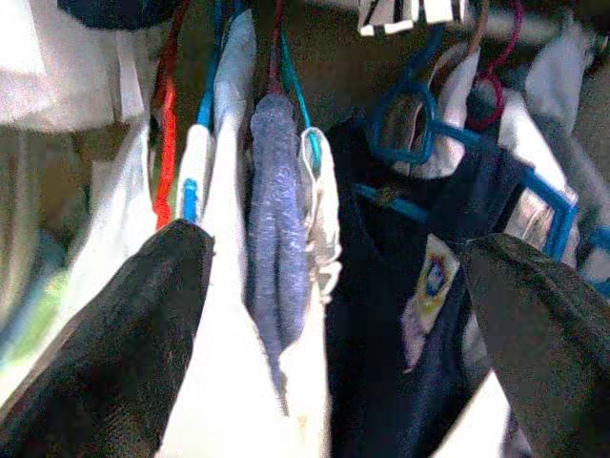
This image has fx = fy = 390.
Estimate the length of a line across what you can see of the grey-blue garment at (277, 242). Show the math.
Physical span ≈ 16.6 cm
Endpoints: (276, 389), (280, 90)
Apparent span = sqrt((280 - 276)^2 + (389 - 90)^2) = 299 px
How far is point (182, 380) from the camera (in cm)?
8.4
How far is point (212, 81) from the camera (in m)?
0.265
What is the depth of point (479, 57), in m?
0.328
